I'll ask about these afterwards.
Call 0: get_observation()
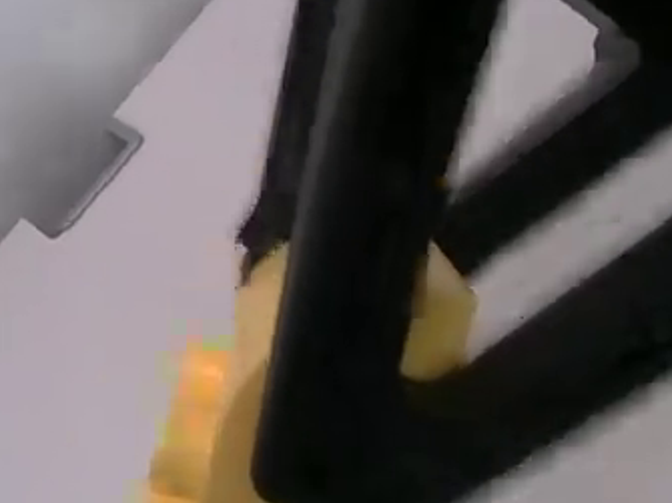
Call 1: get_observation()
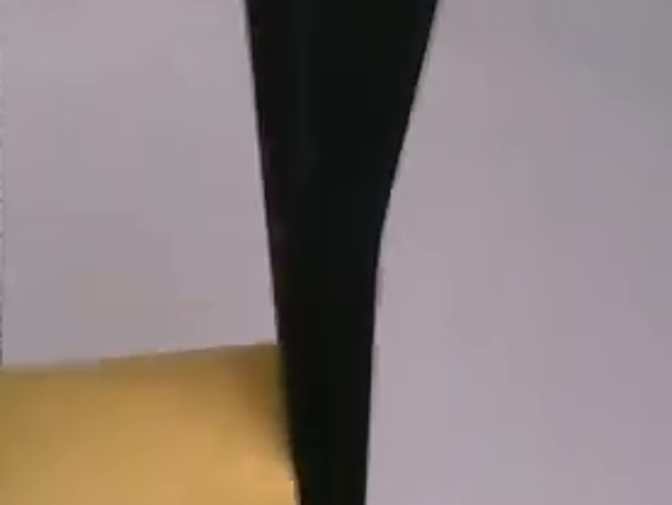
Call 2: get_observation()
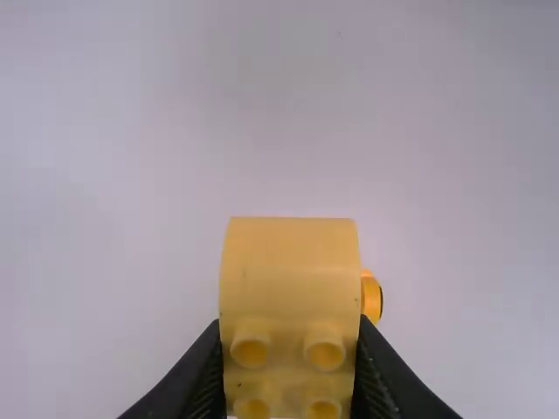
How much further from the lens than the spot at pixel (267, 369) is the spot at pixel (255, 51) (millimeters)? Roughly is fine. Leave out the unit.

237

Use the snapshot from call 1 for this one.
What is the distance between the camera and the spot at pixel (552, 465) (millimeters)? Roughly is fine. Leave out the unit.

327

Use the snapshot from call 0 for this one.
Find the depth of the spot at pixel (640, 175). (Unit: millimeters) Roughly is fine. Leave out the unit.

282

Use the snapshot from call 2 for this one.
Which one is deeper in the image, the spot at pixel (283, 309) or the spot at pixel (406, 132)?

spot at pixel (406, 132)

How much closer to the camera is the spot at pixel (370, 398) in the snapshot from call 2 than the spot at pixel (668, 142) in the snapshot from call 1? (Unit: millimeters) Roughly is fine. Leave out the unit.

340

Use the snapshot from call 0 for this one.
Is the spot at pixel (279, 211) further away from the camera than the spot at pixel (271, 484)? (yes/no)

yes

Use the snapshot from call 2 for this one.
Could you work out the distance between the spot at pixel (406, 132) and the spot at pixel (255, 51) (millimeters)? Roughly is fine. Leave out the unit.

158

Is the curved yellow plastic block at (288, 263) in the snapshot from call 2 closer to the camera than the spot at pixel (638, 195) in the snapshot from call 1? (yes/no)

yes

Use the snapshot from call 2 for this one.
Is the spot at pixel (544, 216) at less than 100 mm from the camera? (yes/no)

no

